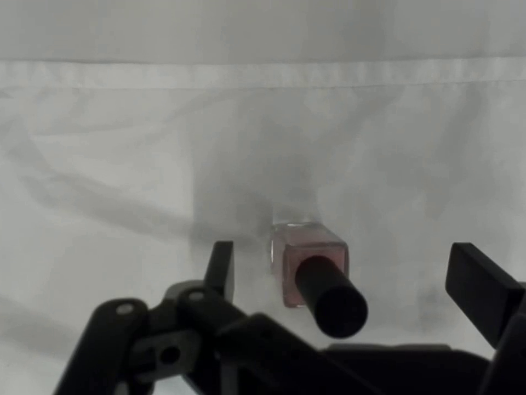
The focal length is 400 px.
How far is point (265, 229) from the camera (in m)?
0.203
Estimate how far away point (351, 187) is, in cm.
20.3
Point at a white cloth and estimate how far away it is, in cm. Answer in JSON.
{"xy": [95, 166], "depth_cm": 19.0}
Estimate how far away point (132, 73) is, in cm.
18.4
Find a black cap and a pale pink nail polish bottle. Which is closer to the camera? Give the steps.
Black cap: pixel (336, 303), depth ≈ 12.8 cm
Pale pink nail polish bottle: pixel (304, 240), depth ≈ 16.7 cm
Depths: 12.8 < 16.7
Answer: black cap
